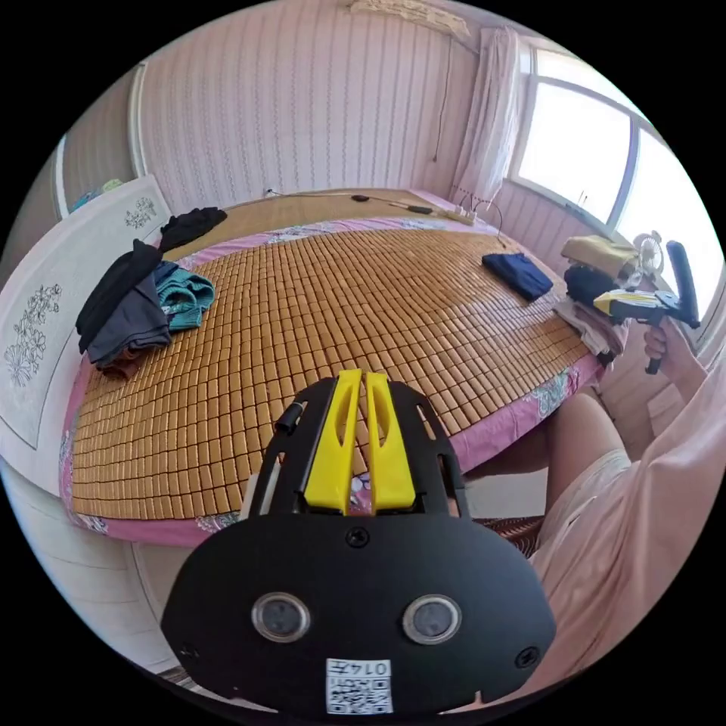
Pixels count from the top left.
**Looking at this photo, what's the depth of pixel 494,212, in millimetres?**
1666 mm

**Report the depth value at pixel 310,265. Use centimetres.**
73 cm

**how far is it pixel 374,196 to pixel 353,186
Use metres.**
0.43 m

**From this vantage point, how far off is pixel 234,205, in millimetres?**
1439 mm

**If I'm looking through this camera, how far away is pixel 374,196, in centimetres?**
151 cm

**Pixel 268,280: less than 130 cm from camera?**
yes

